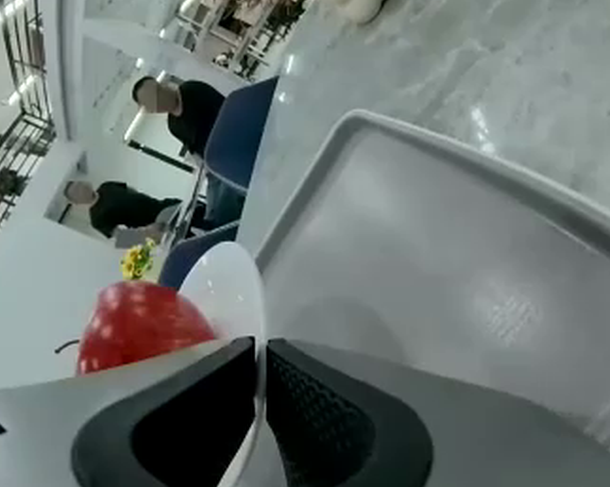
Which of pixel [44, 27] and pixel [19, 50] is the camera farther from?

Pixel [19, 50]

Could you estimate how far pixel [21, 80] is from the camera? A rough figure will do.

255 centimetres

What is the true 3D distance from pixel [444, 267] to pixel [93, 272]? A rough figure will do.

307 centimetres

Give the depth of pixel [439, 191] relative to the camera. A rough figure will do.

16 centimetres

Seen from the camera, which is farther off, pixel [444, 267] or pixel [93, 272]?

Pixel [93, 272]

how far away is pixel [140, 50] from the camera in this shot
A rough figure will do.

212 centimetres

how far away is pixel [140, 50] from pixel [21, 80]
A rough figure will do.

264 centimetres

Q: distance between pixel [439, 191] and pixel [44, 27]? A rough figure will do.

370 centimetres

